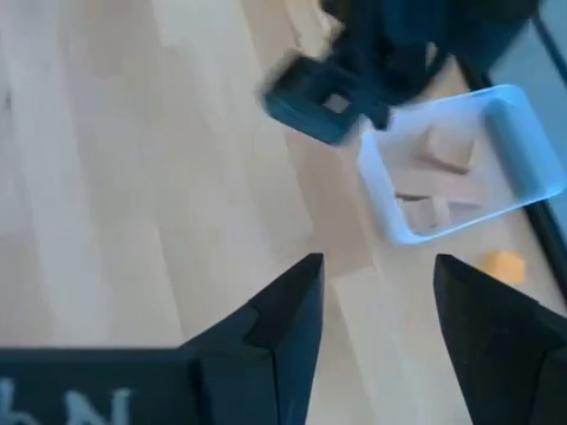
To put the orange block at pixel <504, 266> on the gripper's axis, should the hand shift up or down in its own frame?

down

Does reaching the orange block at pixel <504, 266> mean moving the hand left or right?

right

